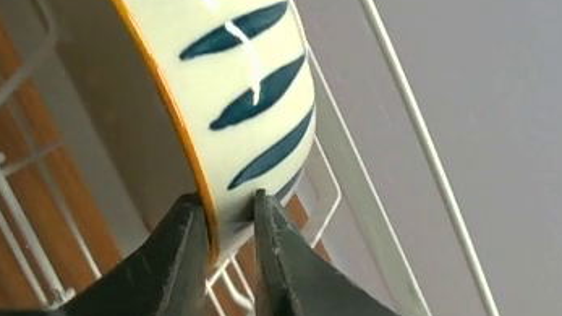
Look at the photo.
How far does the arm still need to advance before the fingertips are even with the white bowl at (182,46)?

About 1.5 cm along the axis.

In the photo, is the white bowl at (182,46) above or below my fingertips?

In the photo, the white bowl at (182,46) is above the fingertips.

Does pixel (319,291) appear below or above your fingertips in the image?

Pixel (319,291) appears below the fingertips in the image.

